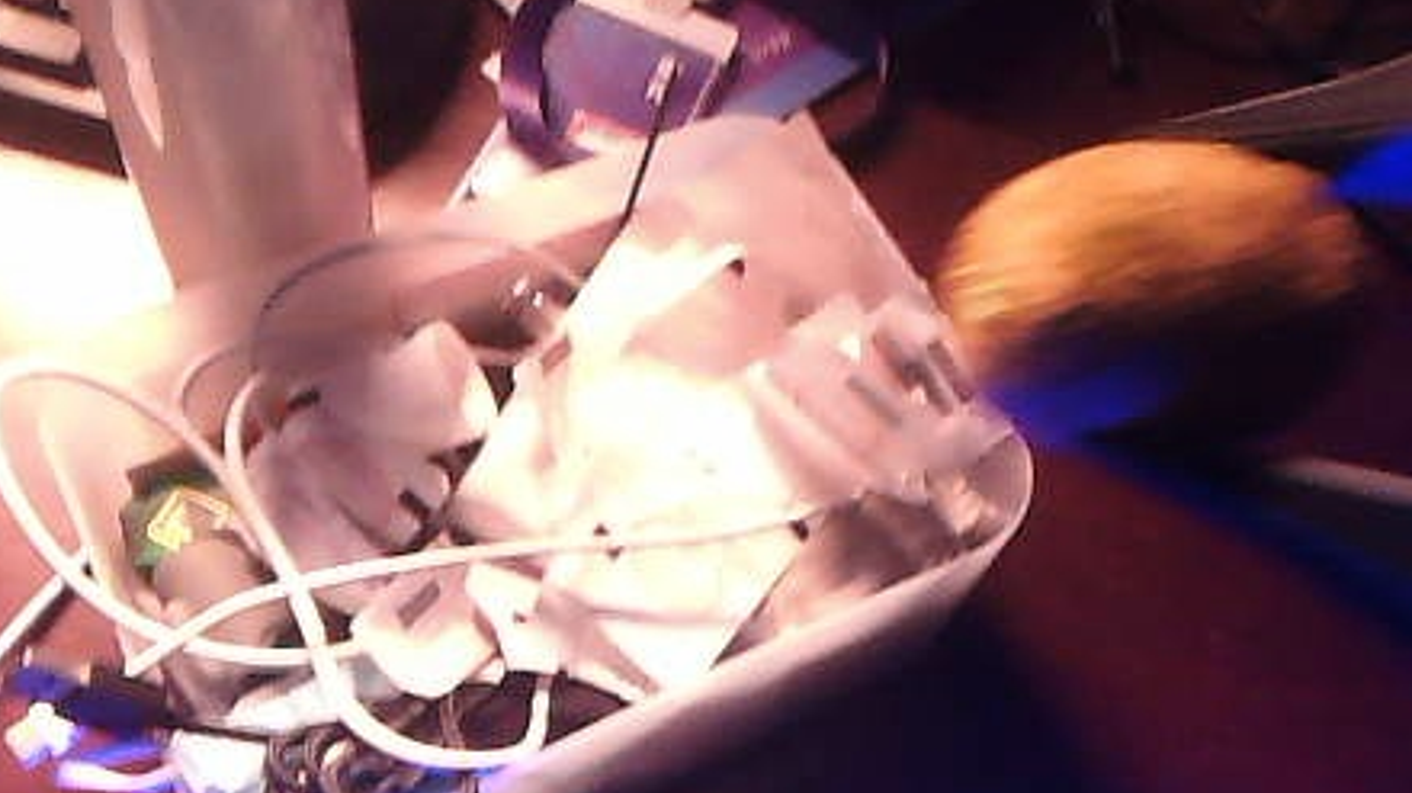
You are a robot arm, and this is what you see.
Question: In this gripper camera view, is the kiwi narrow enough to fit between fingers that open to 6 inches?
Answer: yes

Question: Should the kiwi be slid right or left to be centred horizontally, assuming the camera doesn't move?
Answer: left

